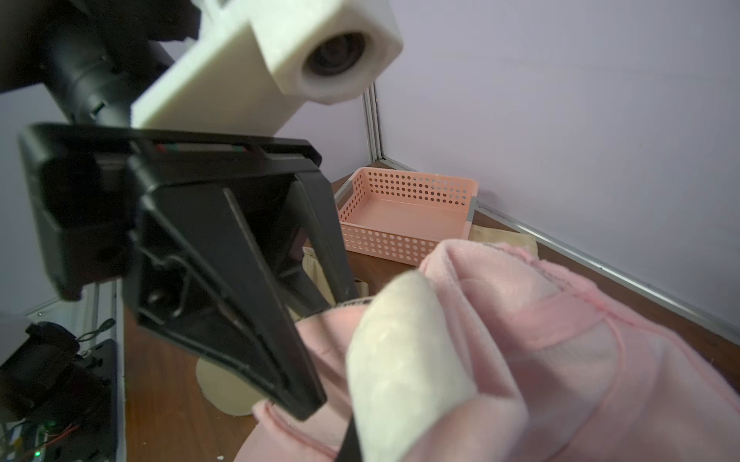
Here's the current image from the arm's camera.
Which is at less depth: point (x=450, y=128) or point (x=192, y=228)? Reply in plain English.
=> Point (x=192, y=228) is in front.
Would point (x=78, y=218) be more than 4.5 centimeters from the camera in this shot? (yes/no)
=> yes
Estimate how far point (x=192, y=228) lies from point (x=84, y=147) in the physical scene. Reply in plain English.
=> The distance is about 3.5 centimeters.
